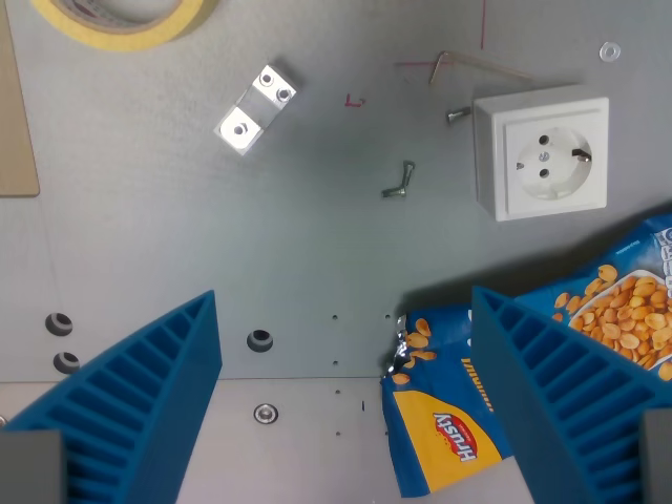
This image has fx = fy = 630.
Prompt: Can you tell if the small screw near (407, 174) is more than 53 cm away from the camera?
Response: No.

Prompt: Range to the spot at (575, 244)? (Unit: cm) Digits only.
Response: 41.1

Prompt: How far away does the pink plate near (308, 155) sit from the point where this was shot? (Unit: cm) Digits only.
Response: Not in view.

Prompt: Range to the spot at (60, 349)? (Unit: cm) Digits only.
Response: 44.1

Prompt: What distance is the counter near (315, 242) from the camera at? (Unit: cm) Digits only.
Response: 41.1

Prompt: Give the pixel coordinates of a small bright metal bracket.
Response: (256, 108)

